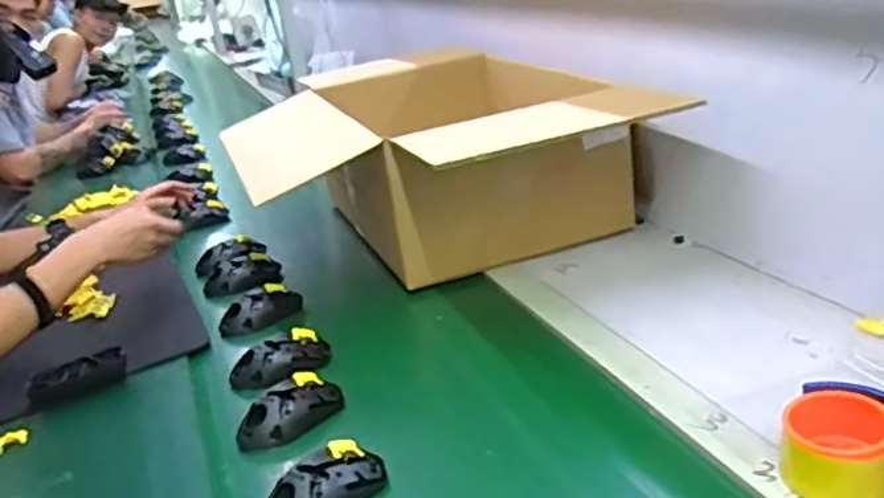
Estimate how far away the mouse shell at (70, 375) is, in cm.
94.6
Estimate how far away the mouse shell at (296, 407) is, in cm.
81.3
